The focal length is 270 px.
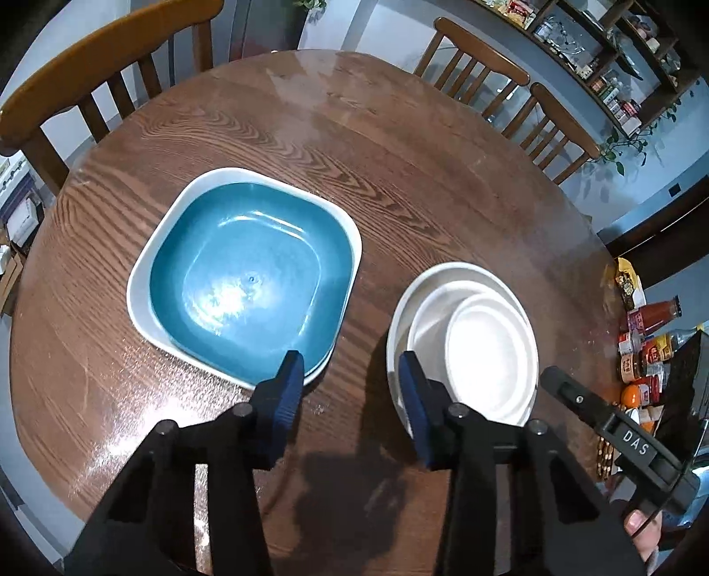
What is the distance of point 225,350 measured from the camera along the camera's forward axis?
153mm

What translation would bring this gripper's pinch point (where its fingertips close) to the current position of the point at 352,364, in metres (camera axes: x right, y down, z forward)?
(-0.002, 0.020, 0.061)

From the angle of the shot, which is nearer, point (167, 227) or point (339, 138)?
point (167, 227)

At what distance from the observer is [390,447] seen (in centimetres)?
17.7

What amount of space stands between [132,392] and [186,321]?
7.0 centimetres

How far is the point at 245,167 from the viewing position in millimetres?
222

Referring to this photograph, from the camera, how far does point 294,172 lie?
23.7 cm

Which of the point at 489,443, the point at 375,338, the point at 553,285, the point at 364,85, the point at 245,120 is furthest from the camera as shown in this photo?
the point at 364,85

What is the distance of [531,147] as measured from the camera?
90.7 cm

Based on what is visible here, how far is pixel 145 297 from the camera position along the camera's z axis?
0.133 meters

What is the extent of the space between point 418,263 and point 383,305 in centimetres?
5.6

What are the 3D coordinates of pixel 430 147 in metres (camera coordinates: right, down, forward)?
(0.102, -0.194, 0.328)

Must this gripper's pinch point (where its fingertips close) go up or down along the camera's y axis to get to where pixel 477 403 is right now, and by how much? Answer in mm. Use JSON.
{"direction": "down", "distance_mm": 33}

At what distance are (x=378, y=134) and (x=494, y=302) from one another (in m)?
0.253

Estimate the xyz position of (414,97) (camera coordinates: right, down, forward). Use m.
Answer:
(0.105, -0.338, 0.385)

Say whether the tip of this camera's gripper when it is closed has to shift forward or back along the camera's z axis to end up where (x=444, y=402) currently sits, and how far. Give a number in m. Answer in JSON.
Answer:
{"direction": "back", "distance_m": 0.045}

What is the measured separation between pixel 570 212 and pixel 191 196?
0.691m

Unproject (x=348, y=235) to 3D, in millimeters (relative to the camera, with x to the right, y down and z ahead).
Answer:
(-5, -37, 186)

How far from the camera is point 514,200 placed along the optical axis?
0.358m

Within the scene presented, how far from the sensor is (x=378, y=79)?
0.374 meters

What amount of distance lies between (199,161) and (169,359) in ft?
0.597

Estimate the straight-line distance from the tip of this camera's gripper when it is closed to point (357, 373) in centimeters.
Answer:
6.5

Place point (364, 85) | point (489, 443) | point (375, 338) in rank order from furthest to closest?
1. point (364, 85)
2. point (375, 338)
3. point (489, 443)

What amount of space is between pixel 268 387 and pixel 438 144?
0.379 metres

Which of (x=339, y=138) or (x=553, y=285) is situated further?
(x=553, y=285)

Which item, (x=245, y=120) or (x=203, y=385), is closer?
(x=203, y=385)

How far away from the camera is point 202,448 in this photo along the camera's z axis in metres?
0.063
